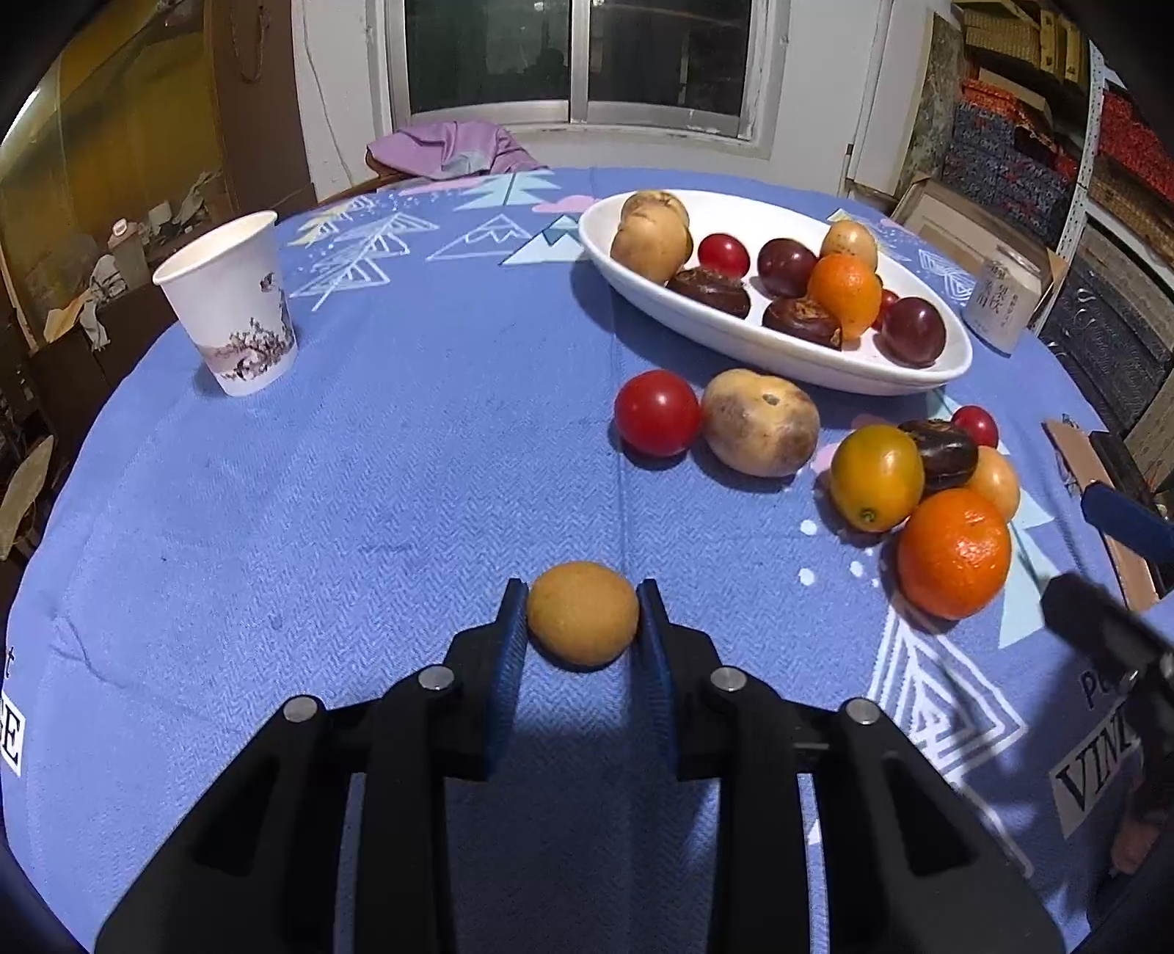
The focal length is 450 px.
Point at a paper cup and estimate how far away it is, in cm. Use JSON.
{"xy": [232, 301], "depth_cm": 15.2}
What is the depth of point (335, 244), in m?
0.323
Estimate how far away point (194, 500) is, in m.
0.143
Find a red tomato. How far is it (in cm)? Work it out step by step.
Pixel: (657, 413)
Opposite edges: (637, 375), (677, 456)
Span in pixels = √((677 − 637)² + (456 − 375)²) = 90 px
Physical span ≈ 3.1 cm
Depth = focal length × physical span ÷ span in pixels = 450 × 3.1 ÷ 90 = 15.5 cm
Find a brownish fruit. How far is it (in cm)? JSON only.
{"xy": [760, 420], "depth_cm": 13.9}
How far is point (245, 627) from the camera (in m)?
0.113
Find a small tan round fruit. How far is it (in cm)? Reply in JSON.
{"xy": [584, 613], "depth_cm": 10.6}
